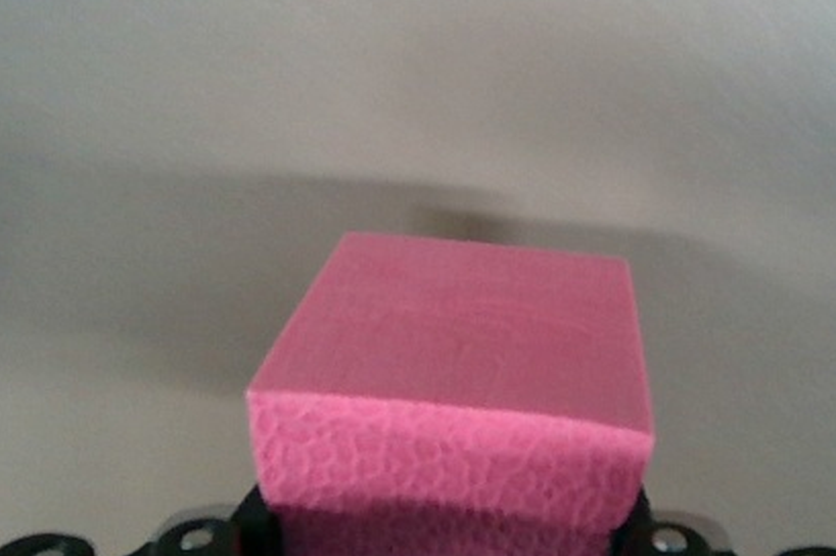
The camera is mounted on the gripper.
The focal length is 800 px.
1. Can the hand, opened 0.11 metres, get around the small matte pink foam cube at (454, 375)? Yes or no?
Yes.
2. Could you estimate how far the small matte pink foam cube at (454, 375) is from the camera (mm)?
120 millimetres.
